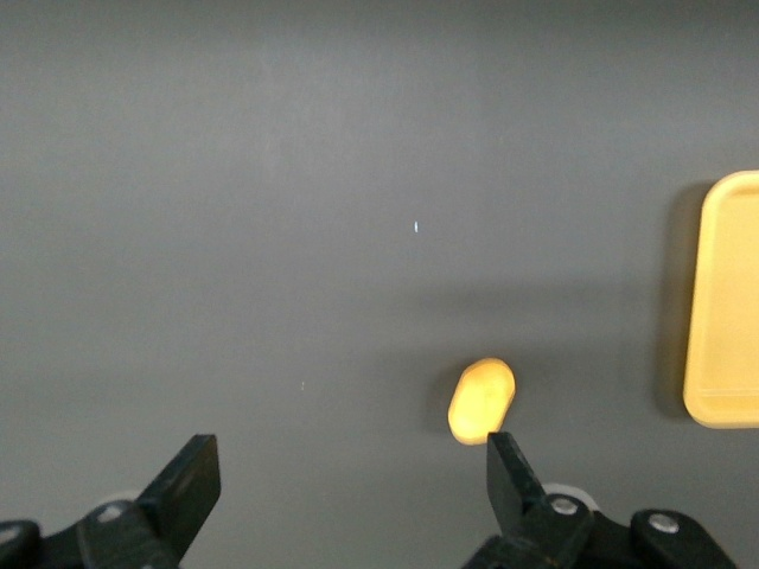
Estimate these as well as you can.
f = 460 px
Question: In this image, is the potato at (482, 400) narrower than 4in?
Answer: yes

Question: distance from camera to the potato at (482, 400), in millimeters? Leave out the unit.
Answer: 459

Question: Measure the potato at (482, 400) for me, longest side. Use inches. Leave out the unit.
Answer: 3.8

